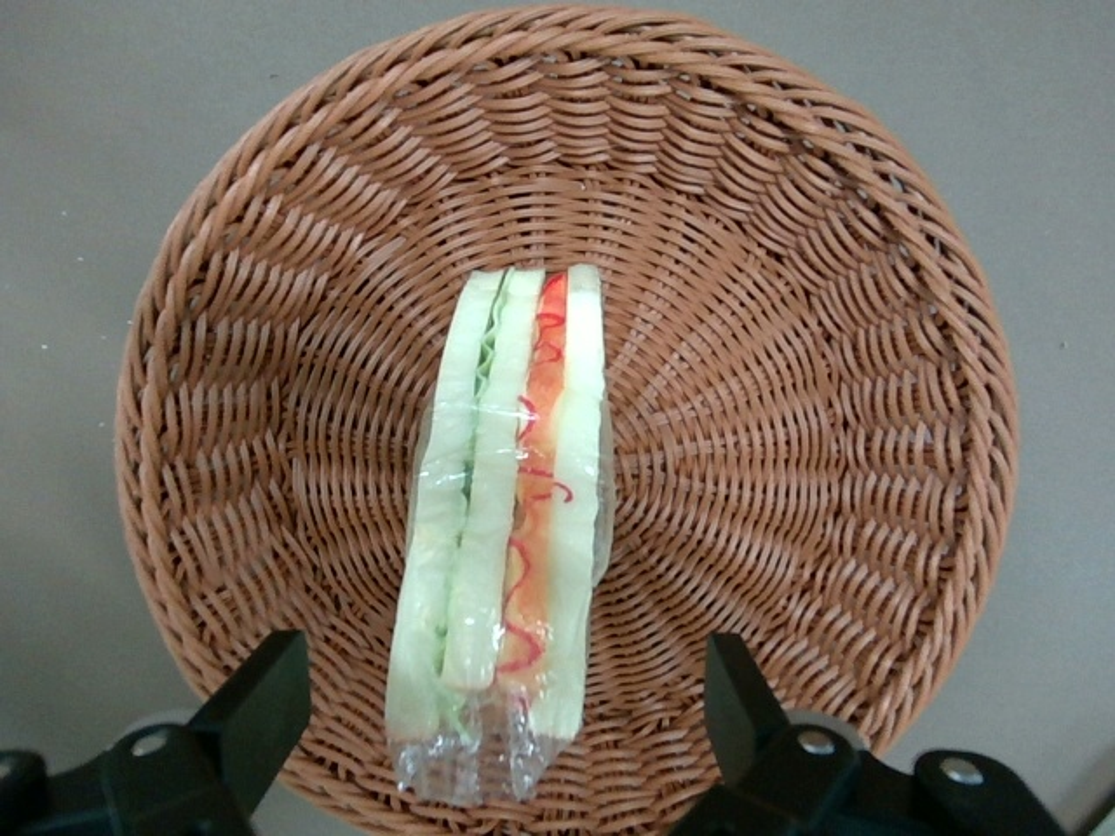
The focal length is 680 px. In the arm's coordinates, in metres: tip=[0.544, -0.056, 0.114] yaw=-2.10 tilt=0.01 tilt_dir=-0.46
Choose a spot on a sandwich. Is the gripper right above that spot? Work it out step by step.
Sandwich: pixel (514, 504)
Going straight down, the gripper lands at: (512, 643)
Offset right in the image ~ 0.000 m
Offset up in the image ~ 0.029 m
Image right, in the arm's axes = (cos(yaw), sin(yaw)) = (cos(-2.10), sin(-2.10)) = (-0.505, -0.863)
Image up, in the arm's axes = (-sin(yaw), cos(yaw)) = (0.863, -0.505)
Move = offset right * image right + offset up * image up = 0.000 * (-0.505, -0.863) + 0.029 * (0.863, -0.505) = (0.025, -0.015) m
Target = tip + move = (0.544, -0.056) + (0.025, -0.015) = (0.569, -0.071) m
Length of the move = sqrt(0.025**2 + (-0.015)**2) = 0.029 m
Lined up (within 0.02 m)? 0.029 >= 0.02, so no
